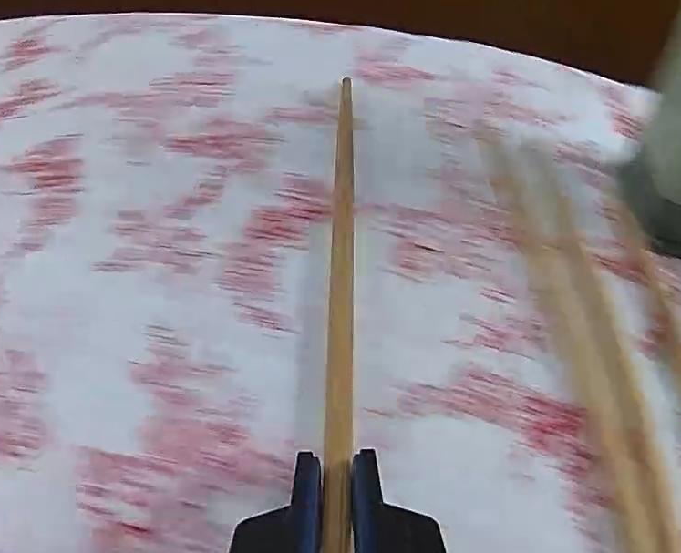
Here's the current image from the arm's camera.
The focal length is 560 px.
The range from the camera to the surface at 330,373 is 0.5 ft.
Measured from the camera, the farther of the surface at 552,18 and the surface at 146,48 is the surface at 552,18.
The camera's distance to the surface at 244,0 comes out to 4.1 ft.
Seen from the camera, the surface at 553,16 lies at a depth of 3.9 ft.
